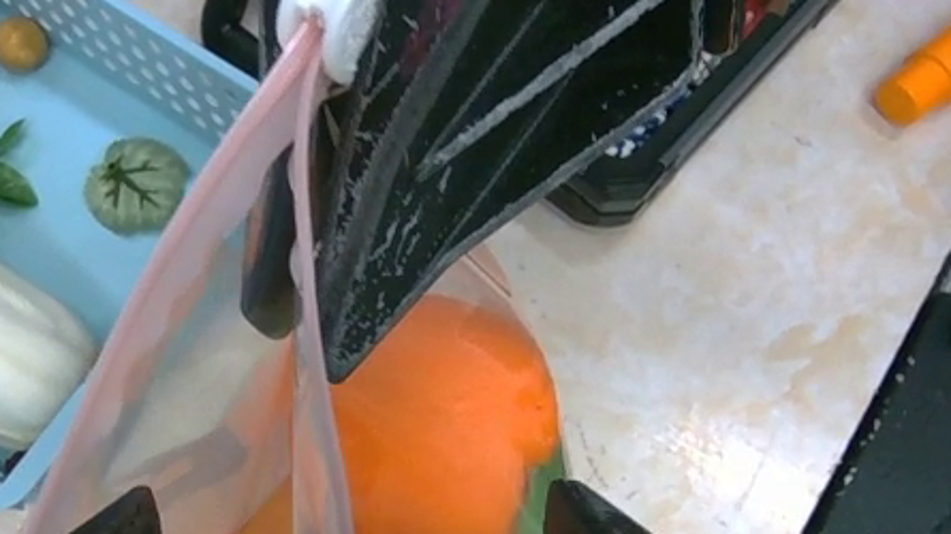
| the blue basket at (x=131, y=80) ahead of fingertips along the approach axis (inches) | 13.5 |
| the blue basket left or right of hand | left |
